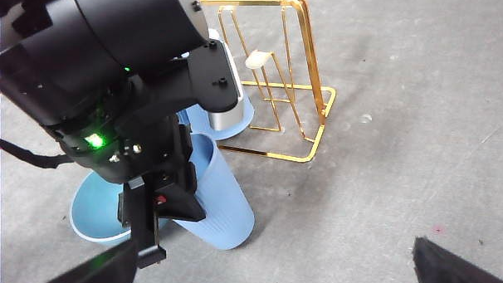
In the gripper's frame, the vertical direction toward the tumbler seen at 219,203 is down.
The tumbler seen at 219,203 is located 0.211 meters from the end effector's fingertips.
